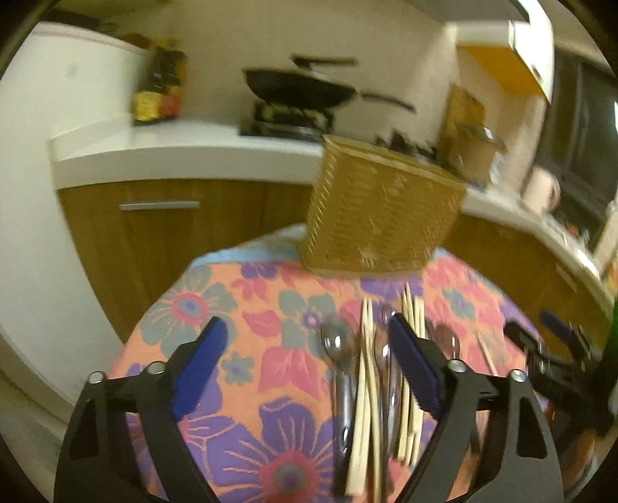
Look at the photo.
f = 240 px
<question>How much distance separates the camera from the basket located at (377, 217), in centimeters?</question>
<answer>24.3</answer>
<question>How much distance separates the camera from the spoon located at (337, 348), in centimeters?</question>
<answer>20.1</answer>
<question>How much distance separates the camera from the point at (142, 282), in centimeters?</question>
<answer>39.7</answer>
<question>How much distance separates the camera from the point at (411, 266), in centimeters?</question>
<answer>30.5</answer>
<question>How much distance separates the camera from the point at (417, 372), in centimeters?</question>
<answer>7.6</answer>
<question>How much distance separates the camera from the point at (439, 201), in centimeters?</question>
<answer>24.2</answer>
